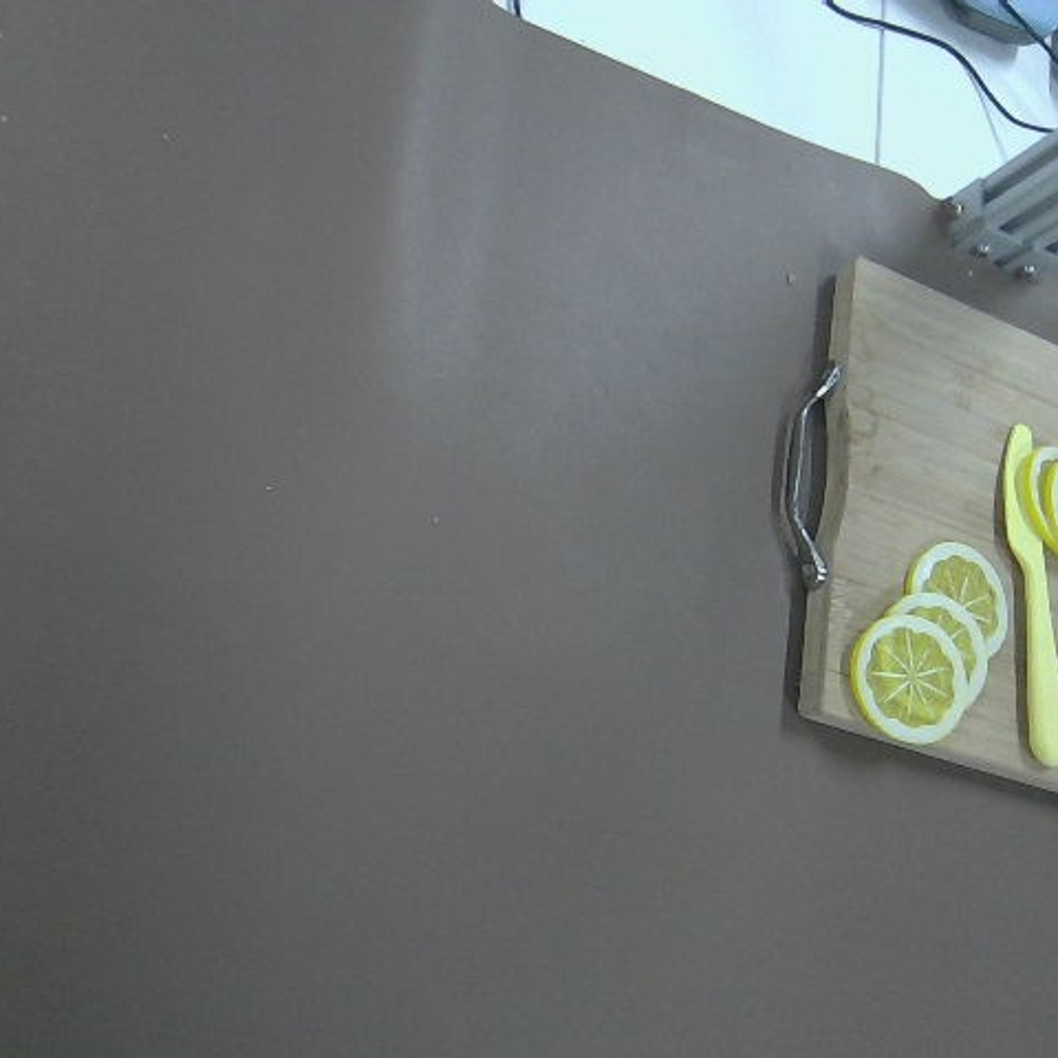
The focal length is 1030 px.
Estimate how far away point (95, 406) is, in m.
0.395
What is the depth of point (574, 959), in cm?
40.4
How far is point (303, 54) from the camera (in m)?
0.465
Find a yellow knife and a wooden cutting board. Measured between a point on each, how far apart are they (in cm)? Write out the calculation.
Yellow knife: pixel (1045, 673), depth ≈ 48.8 cm
Wooden cutting board: pixel (926, 402), depth ≈ 51.7 cm
Difference in the image plane ≈ 14.0 cm
Depth difference = 51.7 - 48.8 = 2.9 cm
Total distance = √(difference in the image plane² + depth difference²) = √(14.0² + 2.9²) = 14.3 cm
